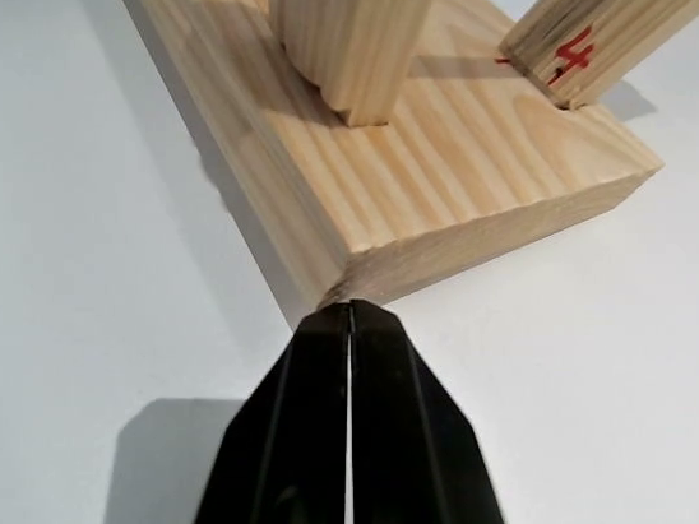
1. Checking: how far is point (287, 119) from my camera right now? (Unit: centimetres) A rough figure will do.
Roughly 10 centimetres.
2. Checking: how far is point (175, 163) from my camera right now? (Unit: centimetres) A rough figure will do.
Roughly 14 centimetres.
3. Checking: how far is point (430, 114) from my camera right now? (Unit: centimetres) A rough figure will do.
Roughly 12 centimetres.
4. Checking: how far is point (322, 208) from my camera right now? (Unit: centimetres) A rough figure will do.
Roughly 9 centimetres.
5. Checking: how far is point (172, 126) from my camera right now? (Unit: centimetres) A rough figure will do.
Roughly 15 centimetres.
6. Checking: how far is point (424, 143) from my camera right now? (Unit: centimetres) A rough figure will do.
Roughly 11 centimetres.
